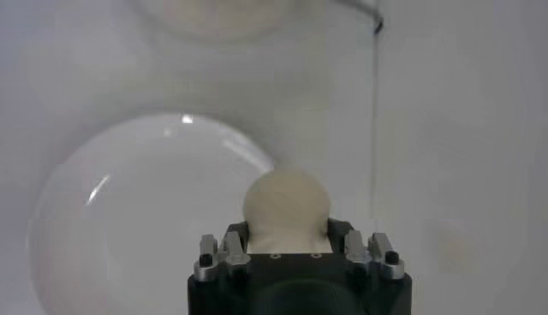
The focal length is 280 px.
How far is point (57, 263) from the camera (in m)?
0.319
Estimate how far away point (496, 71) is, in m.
0.332
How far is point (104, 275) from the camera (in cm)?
34.1
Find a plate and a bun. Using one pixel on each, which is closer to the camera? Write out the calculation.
Plate: at (128, 223), depth ≈ 35.4 cm
Bun: at (287, 205), depth ≈ 22.8 cm
Comparison: 22.8 < 35.4
Closer to the camera: bun
